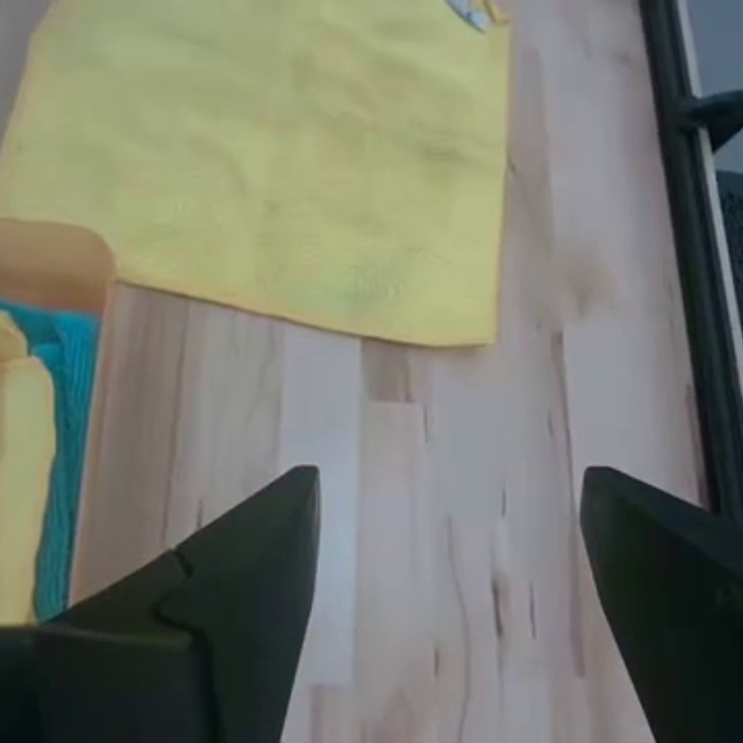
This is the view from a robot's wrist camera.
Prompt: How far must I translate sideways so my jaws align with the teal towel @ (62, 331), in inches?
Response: left 6.4 in

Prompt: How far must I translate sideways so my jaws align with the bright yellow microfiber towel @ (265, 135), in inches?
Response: left 3.5 in

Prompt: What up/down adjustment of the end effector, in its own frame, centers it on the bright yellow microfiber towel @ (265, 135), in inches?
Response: up 1.9 in

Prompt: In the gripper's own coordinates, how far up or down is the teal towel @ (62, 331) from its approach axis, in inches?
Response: down 1.4 in

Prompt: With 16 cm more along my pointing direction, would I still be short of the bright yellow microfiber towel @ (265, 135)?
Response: yep

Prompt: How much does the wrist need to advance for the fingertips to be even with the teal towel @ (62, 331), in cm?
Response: about 19.9 cm

